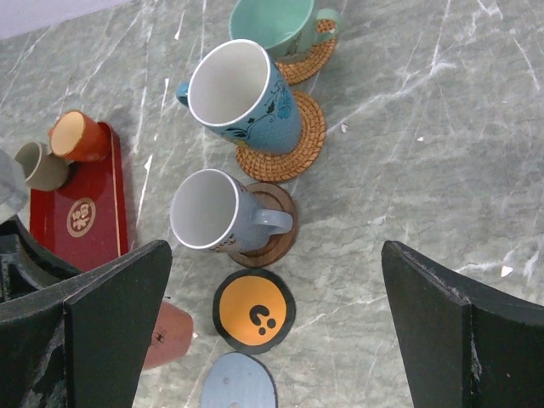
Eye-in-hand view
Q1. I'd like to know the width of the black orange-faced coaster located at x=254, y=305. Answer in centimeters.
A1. About 8.4 centimeters across.

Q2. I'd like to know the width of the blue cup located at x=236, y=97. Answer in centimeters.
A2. About 7.0 centimeters across.

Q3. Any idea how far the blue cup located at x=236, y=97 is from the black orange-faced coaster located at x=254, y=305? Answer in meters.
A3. Roughly 0.203 meters.

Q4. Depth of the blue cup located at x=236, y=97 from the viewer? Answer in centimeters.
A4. Its depth is about 35.3 centimeters.

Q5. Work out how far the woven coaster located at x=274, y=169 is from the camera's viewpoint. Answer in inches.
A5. 15.5 inches from the camera.

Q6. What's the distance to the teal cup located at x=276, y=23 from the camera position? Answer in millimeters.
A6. I'd estimate 412 millimeters.

